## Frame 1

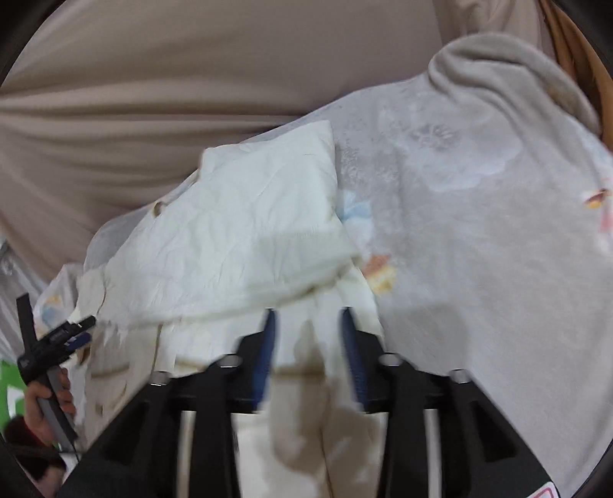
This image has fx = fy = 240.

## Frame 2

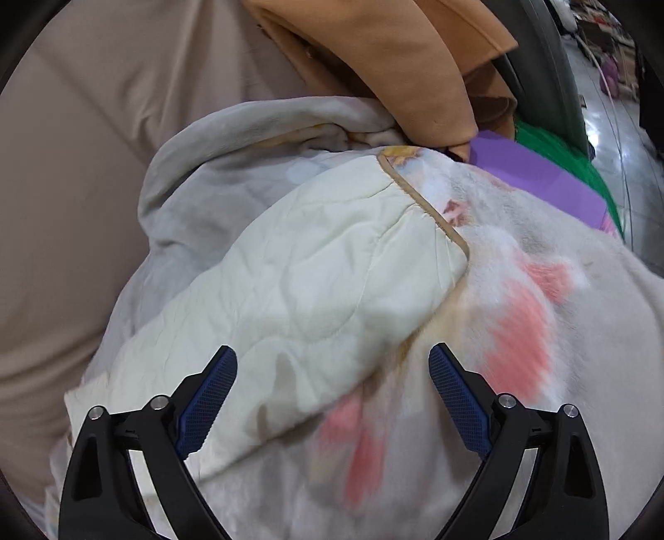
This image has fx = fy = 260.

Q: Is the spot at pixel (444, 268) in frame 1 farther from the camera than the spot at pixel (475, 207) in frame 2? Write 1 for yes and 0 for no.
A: 1
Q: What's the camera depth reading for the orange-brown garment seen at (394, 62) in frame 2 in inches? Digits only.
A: 6.5
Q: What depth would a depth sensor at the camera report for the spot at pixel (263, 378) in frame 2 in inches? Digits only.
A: 5.0
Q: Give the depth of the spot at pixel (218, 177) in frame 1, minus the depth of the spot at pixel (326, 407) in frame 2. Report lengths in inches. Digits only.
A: 5.0
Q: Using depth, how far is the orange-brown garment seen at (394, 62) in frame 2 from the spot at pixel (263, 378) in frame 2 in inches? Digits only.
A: 10.6
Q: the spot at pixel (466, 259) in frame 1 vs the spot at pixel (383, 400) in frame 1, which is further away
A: spot at pixel (466, 259) in frame 1
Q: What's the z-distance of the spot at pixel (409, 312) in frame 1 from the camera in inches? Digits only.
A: 6.5
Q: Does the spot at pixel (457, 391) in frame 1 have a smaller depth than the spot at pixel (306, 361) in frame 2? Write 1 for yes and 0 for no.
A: 1
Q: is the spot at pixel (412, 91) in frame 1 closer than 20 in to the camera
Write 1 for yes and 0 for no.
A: 1
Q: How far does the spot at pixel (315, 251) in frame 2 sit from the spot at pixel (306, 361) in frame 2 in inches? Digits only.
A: 2.4
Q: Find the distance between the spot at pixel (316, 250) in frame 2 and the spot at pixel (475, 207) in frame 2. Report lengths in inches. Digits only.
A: 4.0
